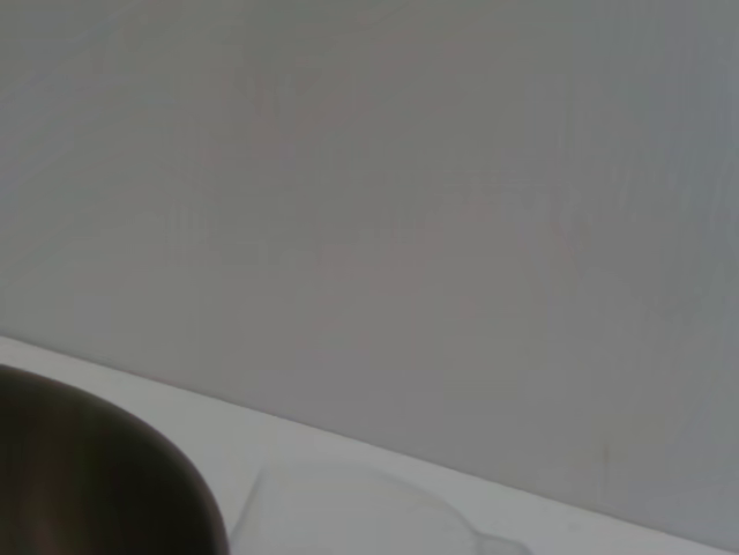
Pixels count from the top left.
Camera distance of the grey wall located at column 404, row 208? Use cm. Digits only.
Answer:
39.2
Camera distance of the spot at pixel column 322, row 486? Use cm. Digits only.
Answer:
38.4
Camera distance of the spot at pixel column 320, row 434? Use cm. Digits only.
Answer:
44.0
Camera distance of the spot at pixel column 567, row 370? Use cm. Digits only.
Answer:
38.5
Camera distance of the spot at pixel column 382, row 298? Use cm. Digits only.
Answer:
40.9
